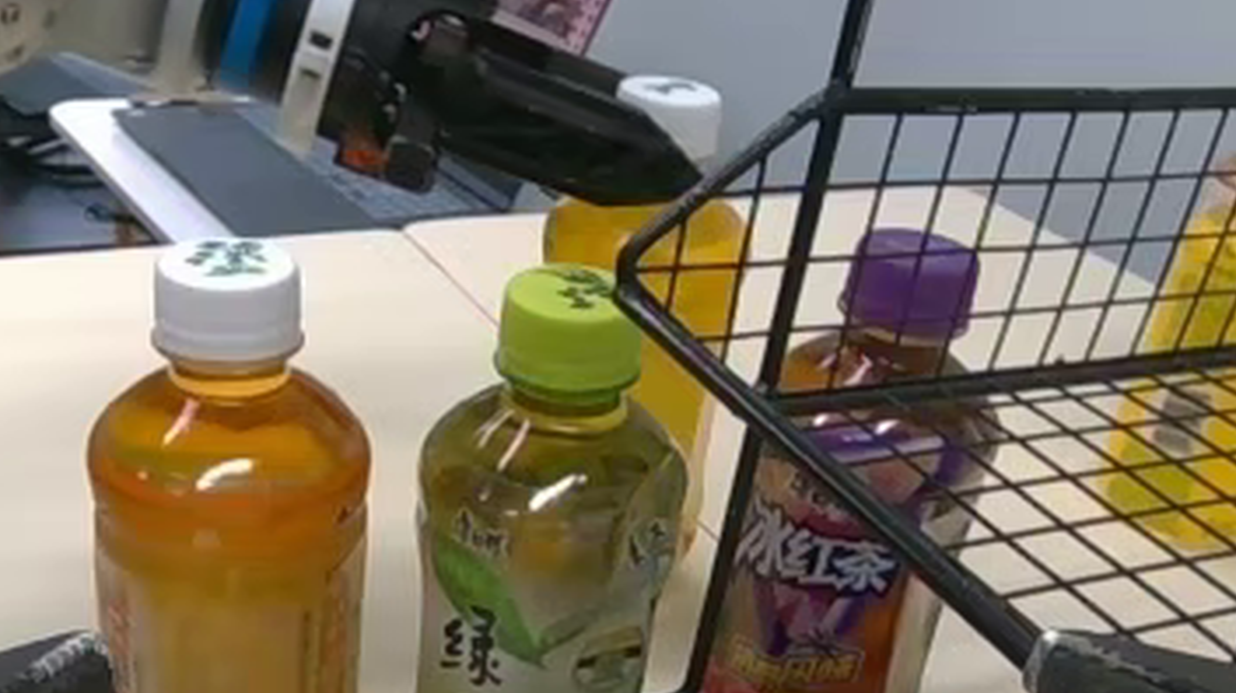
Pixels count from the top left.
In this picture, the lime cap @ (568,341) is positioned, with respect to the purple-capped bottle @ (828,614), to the left.
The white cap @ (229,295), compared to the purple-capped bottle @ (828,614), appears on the left side in the image.
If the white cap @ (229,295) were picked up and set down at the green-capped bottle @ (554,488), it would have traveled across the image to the right.
